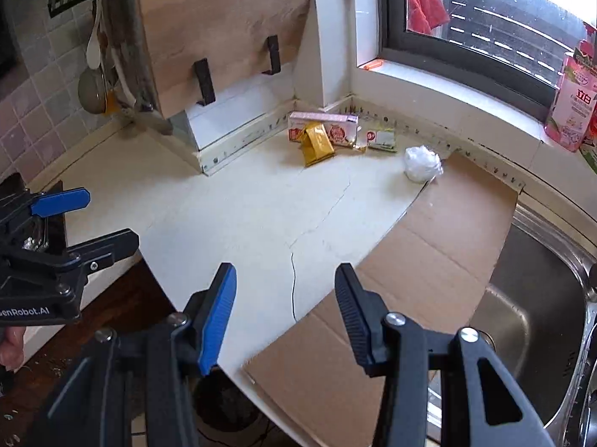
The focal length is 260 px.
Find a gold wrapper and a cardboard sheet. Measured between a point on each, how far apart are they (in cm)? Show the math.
Gold wrapper: at (316, 145), depth: about 45.4 cm
Cardboard sheet: at (431, 266), depth: about 29.1 cm
Difference across the image: about 22.6 cm
Depth difference = 45.4 - 29.1 = 16.3 cm
Straight-line distance = sqrt(difference across the image^2 + depth difference^2) = sqrt(22.6^2 + 16.3^2) = 27.9 cm
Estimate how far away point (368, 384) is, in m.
0.210
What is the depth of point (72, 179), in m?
0.580
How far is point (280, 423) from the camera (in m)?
0.196
